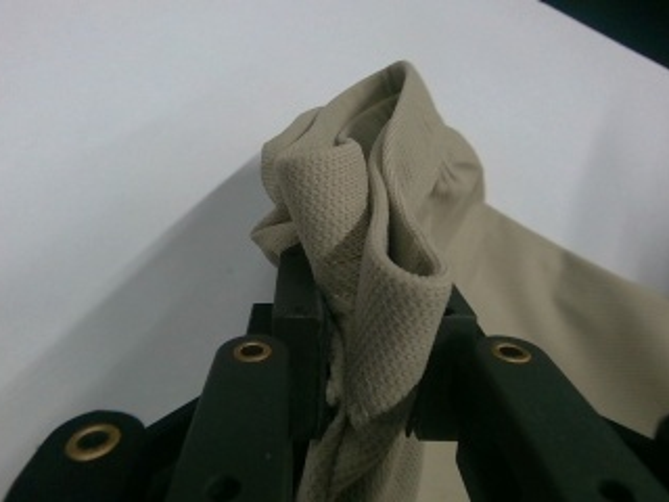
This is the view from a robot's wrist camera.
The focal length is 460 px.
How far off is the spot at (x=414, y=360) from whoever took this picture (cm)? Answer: Around 7.4 centimeters
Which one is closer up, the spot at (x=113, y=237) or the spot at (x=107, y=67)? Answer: The spot at (x=113, y=237)
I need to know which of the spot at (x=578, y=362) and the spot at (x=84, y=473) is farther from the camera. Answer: The spot at (x=578, y=362)
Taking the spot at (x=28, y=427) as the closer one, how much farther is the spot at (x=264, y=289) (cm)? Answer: Around 4.6 centimeters
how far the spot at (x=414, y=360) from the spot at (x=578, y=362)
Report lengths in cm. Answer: Around 14.6 centimeters
